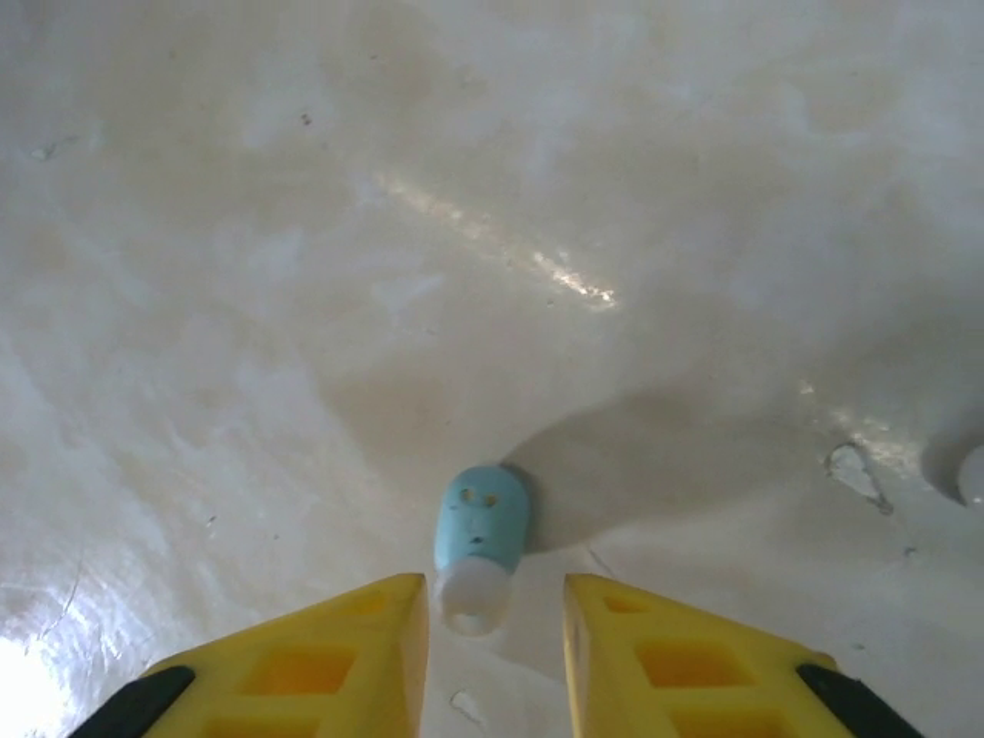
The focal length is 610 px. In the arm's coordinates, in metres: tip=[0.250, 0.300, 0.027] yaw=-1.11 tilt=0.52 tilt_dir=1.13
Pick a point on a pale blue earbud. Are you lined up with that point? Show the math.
Pale blue earbud: pixel (480, 531)
Going straight down, the gripper lands at: (502, 595)
Gap right in the picture ≈ -0.004 m
Gap up in the picture ≈ 0.009 m
Picture right, in the arm's axes = (cos(yaw), sin(yaw)) = (cos(-1.11), sin(-1.11)) = (0.445, -0.896)
Picture up, in the arm's axes = (-sin(yaw), cos(yaw)) = (0.896, 0.445)
Move = gap right × picture right + gap up × picture up = -0.004 × (0.445, -0.896) + 0.009 × (0.896, 0.445) = (0.006, 0.008) m
Target = tip + move = (0.250, 0.300) + (0.006, 0.008) = (0.256, 0.308) m
Distance to move = √(0.006² + 0.008²) = 0.010 m
Lined up (within 0.02 m)? 0.010 < 0.02, so yes
